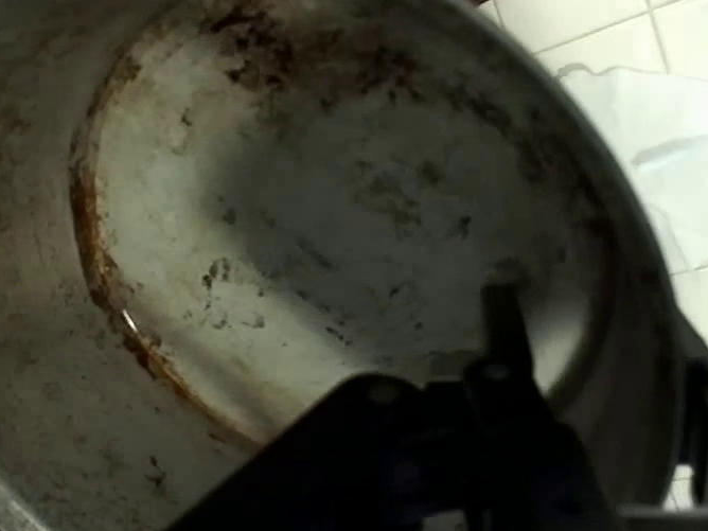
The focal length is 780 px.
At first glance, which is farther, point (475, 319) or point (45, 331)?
point (45, 331)

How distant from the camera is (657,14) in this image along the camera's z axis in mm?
571

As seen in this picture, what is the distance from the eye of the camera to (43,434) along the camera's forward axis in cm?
20.4

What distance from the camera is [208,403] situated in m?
0.221

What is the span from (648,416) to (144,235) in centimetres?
13.3

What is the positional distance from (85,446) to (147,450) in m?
0.015

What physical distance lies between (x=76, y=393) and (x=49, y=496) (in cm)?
2.6

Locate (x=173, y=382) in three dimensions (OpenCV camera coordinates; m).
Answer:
(-0.049, 0.032, 0.221)

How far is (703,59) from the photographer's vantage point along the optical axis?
57.3cm

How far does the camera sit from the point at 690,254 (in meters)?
0.645

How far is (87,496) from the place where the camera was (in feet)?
0.660

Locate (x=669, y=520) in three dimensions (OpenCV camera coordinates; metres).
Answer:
(0.039, 0.031, 0.093)

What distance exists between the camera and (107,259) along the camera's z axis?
8.38 inches

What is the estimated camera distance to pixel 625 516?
94 mm

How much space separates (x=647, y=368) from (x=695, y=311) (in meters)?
0.585

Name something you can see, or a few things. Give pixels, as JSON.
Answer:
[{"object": "stained pan", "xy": [346, 173]}]

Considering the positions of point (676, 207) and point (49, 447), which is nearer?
point (49, 447)

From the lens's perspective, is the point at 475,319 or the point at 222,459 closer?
the point at 475,319
